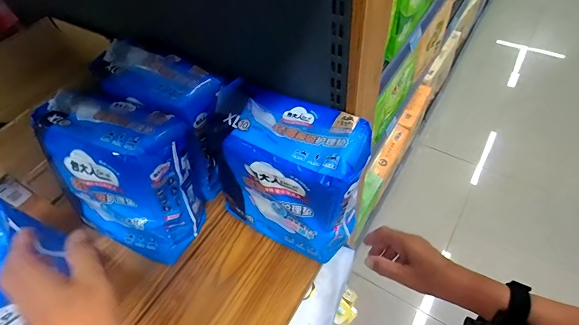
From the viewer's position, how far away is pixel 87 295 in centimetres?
28.9

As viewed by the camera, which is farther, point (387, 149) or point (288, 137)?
point (387, 149)

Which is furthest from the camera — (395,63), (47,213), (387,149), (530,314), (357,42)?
(387,149)

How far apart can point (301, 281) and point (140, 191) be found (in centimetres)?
28.9

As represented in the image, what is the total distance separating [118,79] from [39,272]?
334 mm

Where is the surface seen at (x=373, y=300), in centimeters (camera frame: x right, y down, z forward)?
(28.6, 46.9, 115.1)

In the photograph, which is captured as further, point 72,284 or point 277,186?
point 277,186

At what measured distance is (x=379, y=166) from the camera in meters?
1.294

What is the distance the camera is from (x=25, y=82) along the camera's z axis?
2.283ft

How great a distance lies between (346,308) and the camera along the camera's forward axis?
86.3cm

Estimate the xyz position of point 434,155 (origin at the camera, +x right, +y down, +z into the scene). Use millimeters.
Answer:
(815, -40, 1905)

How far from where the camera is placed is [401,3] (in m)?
0.784

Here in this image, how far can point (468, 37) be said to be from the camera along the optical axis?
84.70 inches

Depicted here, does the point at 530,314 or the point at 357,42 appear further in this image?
the point at 530,314

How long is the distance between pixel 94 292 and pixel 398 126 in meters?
1.290

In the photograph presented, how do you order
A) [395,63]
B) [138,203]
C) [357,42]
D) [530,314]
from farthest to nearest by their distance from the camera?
1. [395,63]
2. [138,203]
3. [530,314]
4. [357,42]

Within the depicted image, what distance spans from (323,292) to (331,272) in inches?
1.97

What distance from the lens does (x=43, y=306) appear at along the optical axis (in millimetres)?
283

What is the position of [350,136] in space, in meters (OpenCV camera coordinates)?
(0.075, -0.031, 0.412)

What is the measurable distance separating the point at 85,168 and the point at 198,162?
167 millimetres

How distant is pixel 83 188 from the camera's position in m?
0.515

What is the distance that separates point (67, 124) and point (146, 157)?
0.149 m

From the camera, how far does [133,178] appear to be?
46.5 centimetres
